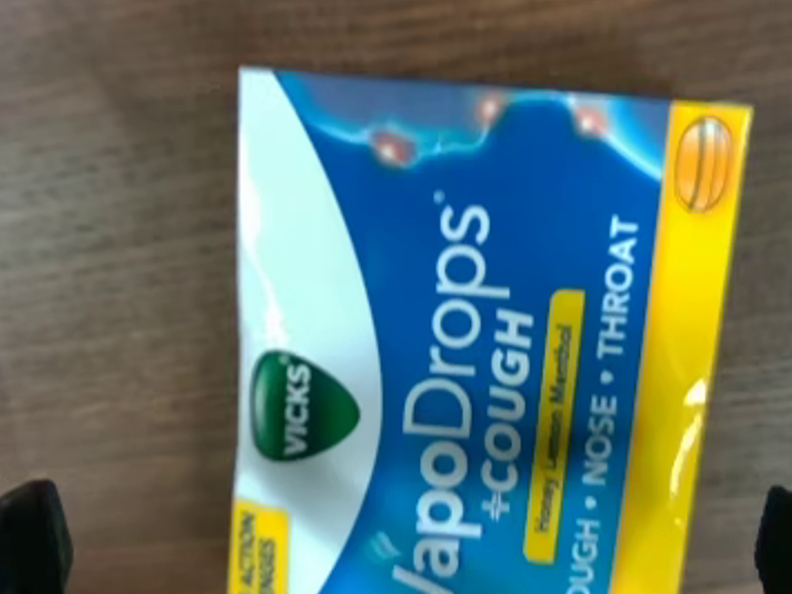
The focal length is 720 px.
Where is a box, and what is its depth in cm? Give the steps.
Position in the image: (486, 225)
Endpoints: (241, 363), (710, 380)
Span in the image = √((710 − 241)² + (380 − 363)²) = 469 px
True span ≈ 7.6 cm
Depth = focal length × true span / span in the image = 720 × 7.6 / 469 = 11.7 cm
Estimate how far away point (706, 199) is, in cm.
11.0
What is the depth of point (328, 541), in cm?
12.2
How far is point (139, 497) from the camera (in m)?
0.157
